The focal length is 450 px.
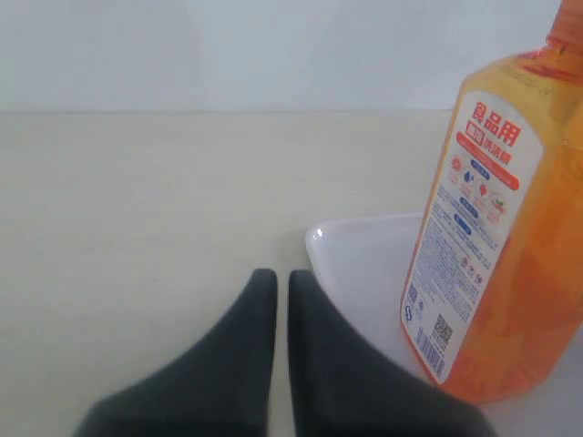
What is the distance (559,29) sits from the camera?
0.659 feet

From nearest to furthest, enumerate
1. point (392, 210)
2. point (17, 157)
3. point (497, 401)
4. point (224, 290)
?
point (497, 401)
point (224, 290)
point (392, 210)
point (17, 157)

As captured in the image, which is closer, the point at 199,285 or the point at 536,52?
the point at 536,52

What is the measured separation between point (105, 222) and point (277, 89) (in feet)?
1.082

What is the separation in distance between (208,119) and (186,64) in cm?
8.0

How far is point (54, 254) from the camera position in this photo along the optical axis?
1.286 ft

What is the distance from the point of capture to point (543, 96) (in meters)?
0.188

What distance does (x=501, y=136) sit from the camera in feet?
0.662

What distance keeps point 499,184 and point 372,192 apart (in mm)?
286

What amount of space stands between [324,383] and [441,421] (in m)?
0.017

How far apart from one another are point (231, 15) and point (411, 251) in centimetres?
38.4

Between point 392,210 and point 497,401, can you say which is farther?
point 392,210

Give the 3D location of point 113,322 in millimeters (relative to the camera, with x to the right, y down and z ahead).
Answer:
(-129, 91, 331)

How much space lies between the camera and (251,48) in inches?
24.22

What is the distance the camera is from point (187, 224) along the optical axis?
434mm

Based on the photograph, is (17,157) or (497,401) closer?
(497,401)

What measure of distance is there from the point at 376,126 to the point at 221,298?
390mm

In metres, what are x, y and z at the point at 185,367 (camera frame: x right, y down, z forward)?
(-0.016, 0.026, 0.069)

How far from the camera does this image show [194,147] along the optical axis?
0.572 meters

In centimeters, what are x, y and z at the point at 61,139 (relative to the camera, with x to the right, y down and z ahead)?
(-29.0, -7.4, 57.6)

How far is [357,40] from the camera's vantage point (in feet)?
2.044

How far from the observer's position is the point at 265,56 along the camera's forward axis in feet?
2.047

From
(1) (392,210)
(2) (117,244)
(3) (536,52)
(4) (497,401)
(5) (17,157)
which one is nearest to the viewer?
(3) (536,52)
